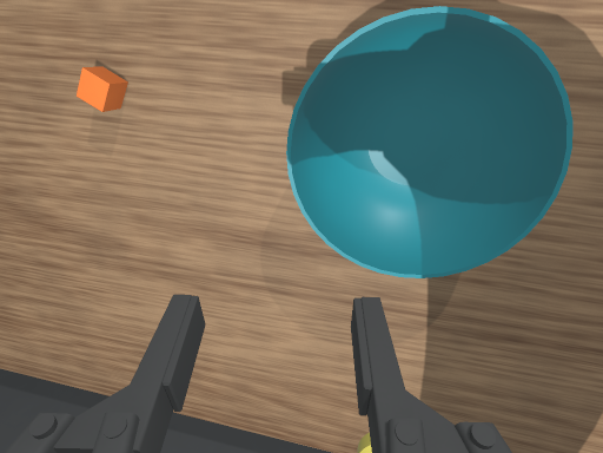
Question: Is the block at (101, 89) on the gripper's right or left side?
Answer: Left, no doubt.

Question: Straight-line distance, gripper fingertips to the bowl at (429, 142) (cm)?
Answer: Estimated at 22.7 centimetres.

Question: distance from fingertips to the spot at pixel (65, 13) (cm)?
Answer: 34.6 centimetres away.

Question: Camera view: the spot at pixel (497, 228) left or right of the gripper?
Answer: Looks like right.

Question: In which lateral direction, left or right, does the spot at pixel (28, 99) sit relative to the gripper?
Answer: I'm going with left.

Question: Quick check: fingertips to the spot at pixel (497, 228), along the approach axis, how far (cm)?
Answer: Around 13.9 centimetres to go.

Question: Teleop check — nudging the hand 60 centimetres forward, would it still be short of the block at (101, 89)? (yes/no)
Answer: No.

